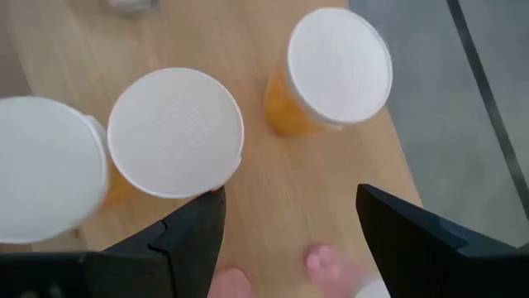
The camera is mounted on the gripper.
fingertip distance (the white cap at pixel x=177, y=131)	2 in
